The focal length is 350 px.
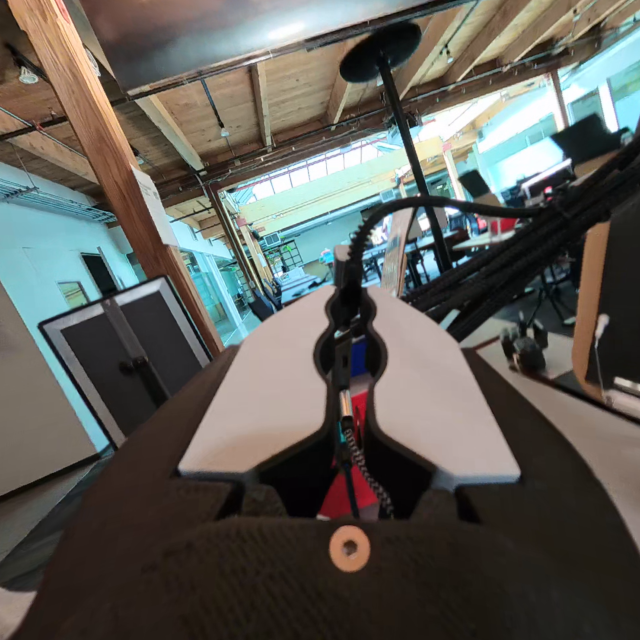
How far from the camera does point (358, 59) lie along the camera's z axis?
1.559m

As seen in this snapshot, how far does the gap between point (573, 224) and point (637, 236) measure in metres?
0.347

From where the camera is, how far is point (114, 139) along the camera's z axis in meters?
1.864

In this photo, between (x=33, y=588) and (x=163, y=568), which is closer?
(x=163, y=568)

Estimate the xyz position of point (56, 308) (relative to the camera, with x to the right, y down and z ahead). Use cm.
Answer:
(-293.0, -14.3, 427.7)

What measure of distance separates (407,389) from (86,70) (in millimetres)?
2493

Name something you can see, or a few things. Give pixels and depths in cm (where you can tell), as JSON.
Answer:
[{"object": "silver connector", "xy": [347, 405], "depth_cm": 20.8}, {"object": "black cable plug", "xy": [347, 300]}]

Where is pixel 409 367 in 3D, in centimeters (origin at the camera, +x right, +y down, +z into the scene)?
(2.4, 1.2, 8.8)

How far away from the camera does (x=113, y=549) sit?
58mm

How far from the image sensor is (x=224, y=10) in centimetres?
199.4

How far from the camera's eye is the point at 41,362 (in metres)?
3.794

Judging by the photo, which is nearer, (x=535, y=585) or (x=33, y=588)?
(x=535, y=585)

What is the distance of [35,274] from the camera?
13.694ft

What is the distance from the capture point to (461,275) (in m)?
0.136

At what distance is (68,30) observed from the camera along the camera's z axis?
1824mm

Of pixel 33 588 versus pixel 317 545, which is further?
pixel 33 588

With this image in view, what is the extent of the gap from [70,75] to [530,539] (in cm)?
248.4

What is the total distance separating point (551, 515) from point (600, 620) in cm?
1.6
